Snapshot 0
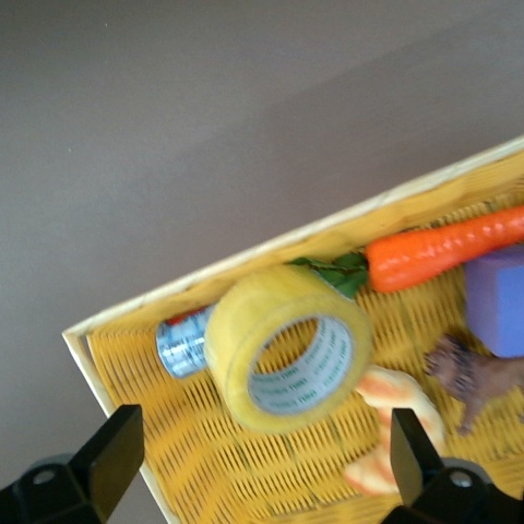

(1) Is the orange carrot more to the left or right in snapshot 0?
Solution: Right.
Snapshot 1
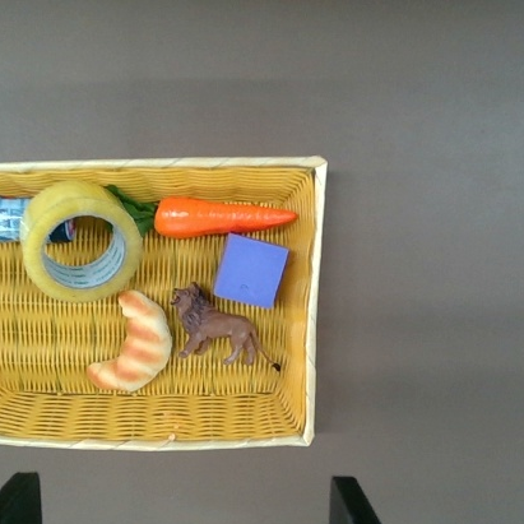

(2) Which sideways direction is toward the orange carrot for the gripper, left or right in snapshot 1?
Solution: Left.
